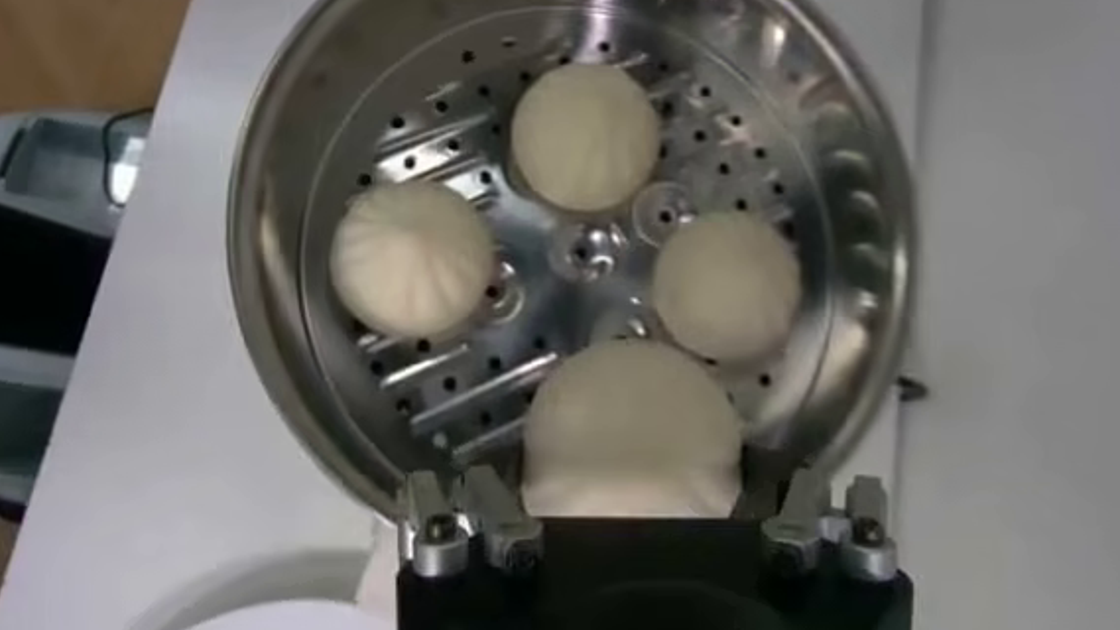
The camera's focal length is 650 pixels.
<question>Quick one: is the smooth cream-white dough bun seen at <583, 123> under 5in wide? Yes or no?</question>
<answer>Yes</answer>
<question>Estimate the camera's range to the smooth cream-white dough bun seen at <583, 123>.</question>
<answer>30.9cm</answer>
